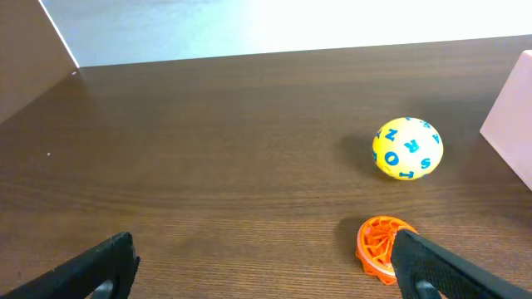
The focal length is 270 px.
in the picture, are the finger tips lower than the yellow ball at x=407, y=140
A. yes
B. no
A
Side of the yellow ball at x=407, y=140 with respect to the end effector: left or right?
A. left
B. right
B
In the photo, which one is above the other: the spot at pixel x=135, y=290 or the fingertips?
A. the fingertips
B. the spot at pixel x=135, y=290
A
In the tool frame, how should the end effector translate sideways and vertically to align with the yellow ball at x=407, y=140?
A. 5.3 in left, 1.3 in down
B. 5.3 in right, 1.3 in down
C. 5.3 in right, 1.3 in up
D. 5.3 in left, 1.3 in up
B
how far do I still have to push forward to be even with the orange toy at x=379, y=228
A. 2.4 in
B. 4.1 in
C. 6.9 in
B
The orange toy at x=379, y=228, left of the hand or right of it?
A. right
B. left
A
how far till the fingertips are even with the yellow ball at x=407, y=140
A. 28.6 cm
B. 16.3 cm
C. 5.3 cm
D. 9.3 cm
B
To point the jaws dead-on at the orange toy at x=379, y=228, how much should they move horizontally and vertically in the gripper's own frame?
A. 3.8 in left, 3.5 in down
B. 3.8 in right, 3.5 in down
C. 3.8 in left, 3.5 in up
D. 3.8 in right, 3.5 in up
B
